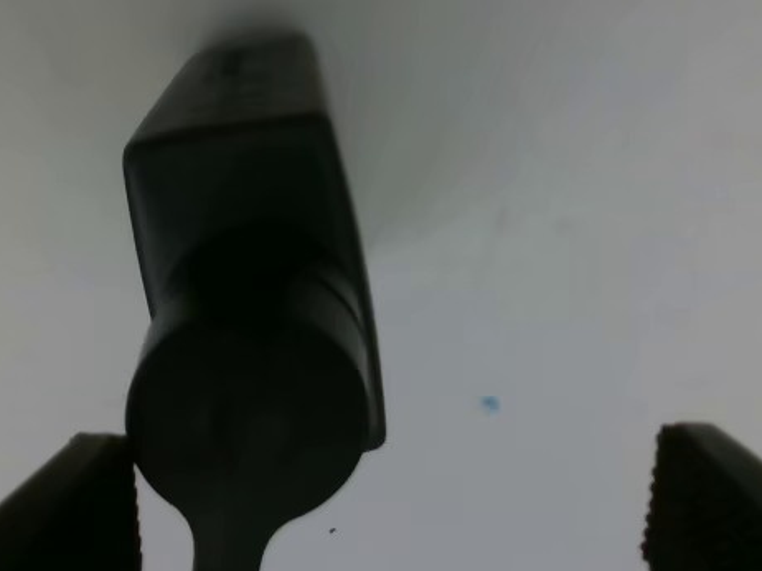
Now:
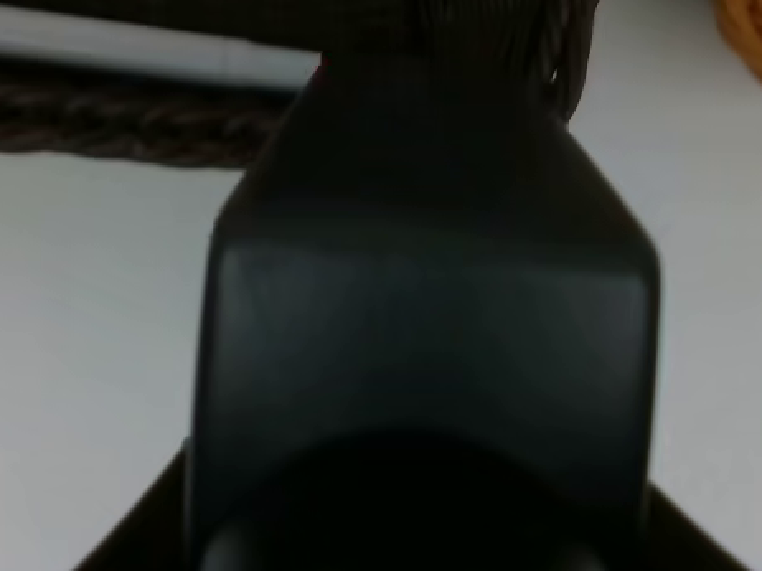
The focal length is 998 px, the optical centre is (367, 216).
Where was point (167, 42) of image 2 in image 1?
out of view
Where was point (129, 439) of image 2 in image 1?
[12, 246]
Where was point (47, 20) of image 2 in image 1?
out of view
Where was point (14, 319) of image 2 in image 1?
out of view
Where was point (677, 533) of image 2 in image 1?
on the gripper
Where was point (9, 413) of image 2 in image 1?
out of view
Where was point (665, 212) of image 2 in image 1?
out of view
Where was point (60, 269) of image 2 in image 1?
out of view
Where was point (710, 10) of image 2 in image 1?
out of view
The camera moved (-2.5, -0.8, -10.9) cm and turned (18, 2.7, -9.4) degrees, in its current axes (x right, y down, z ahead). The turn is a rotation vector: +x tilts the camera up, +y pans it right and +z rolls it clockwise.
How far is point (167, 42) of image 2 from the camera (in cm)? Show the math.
Match in image 1: out of view, so can't triangulate
Estimated depth ≈ 32.2 cm
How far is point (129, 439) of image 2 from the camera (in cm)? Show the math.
Match in image 1: (12, 246)
Lens distortion: small
Corrected for the turn = (12, 246) rotated by (-18, -2.7, 9.4) degrees = (-89, 507)
Disparity in x = -89 - 129 = -218 px
Pixels from centre = -89 - 367 = -456 px
Depth = (focal length × move right - pixels from centre × move ahead) / disparity = (998 × (-2.5) - (-456) × (-10.9)) / (-218) = (-2495 - 4970.4) / (-218) = -7465.4 / (-218) = 34.2 cm
